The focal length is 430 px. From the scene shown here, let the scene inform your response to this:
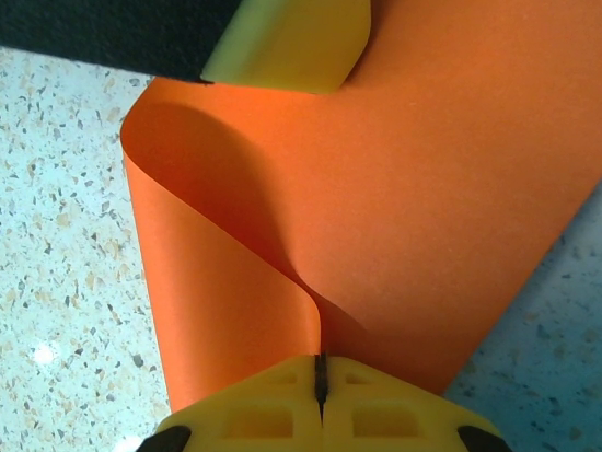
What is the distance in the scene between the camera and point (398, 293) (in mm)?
87

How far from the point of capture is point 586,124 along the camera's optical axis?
72mm

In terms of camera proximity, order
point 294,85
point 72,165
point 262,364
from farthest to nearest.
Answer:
point 72,165, point 262,364, point 294,85

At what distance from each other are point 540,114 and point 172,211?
0.083 meters

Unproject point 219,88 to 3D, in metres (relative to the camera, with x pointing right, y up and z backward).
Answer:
(-0.019, 0.033, -0.102)

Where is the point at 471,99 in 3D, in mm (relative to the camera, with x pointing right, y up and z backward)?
(32, 24, -79)

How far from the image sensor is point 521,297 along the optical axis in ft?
0.259

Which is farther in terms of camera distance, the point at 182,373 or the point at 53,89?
the point at 53,89

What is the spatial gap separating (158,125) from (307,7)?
6.1cm

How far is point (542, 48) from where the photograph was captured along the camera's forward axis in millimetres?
73

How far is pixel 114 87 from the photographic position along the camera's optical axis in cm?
11.9

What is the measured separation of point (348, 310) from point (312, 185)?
0.028 m

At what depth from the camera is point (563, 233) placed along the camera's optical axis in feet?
0.248

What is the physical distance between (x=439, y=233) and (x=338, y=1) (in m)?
0.046

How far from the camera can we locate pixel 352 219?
0.090 meters

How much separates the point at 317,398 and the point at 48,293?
10.2 cm

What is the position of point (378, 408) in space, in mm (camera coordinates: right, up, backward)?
(13, -30, -69)

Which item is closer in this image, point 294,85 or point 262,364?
point 294,85

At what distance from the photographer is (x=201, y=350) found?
104mm

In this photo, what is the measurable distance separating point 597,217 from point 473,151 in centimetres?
2.4

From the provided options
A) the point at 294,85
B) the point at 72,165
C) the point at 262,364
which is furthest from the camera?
the point at 72,165

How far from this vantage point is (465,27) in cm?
7.8

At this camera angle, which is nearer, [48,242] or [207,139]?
[207,139]
